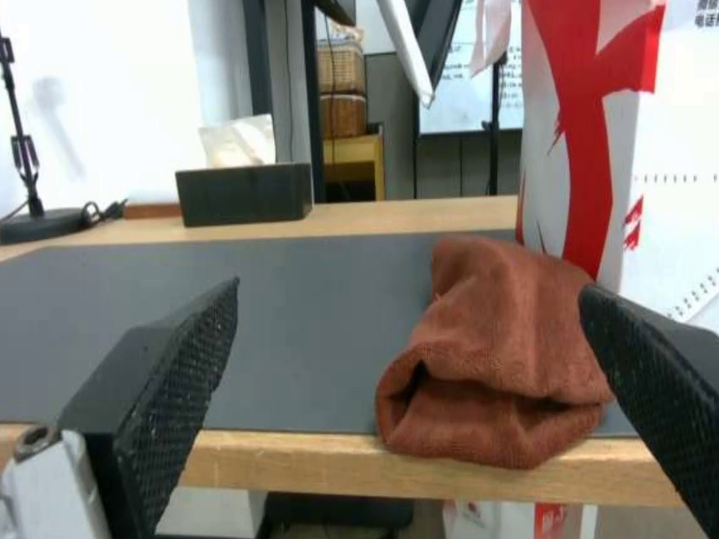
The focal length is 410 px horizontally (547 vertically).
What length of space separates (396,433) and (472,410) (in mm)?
39

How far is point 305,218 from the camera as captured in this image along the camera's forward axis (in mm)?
757

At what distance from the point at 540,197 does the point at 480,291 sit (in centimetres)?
14.9

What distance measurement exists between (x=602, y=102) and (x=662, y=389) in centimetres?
20.3

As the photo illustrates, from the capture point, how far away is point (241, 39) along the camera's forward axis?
1.099 metres

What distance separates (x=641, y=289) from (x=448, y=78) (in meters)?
2.310

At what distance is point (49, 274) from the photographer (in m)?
0.548

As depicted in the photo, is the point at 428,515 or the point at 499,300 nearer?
the point at 499,300

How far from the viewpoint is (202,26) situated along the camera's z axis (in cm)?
92.0

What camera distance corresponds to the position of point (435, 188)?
8.917 feet

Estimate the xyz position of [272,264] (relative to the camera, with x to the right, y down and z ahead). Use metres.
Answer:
(-0.107, -0.005, 0.512)

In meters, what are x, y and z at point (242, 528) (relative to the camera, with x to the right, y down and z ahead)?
(-0.314, 0.524, 1.108)

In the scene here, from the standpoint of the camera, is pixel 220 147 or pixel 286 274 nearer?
pixel 286 274

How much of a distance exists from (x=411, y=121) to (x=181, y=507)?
6.982 feet

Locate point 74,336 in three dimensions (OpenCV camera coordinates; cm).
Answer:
(-24.5, 4.3, 36.0)

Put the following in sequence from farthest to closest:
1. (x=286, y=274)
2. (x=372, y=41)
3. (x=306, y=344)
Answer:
(x=372, y=41) → (x=286, y=274) → (x=306, y=344)

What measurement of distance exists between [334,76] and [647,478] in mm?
2350

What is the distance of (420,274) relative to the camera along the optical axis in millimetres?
432

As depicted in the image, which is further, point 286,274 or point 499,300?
point 286,274

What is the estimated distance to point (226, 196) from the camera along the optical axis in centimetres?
75.0

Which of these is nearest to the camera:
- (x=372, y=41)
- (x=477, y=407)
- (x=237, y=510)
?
(x=477, y=407)

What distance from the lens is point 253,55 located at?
1002mm

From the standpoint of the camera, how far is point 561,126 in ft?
0.979
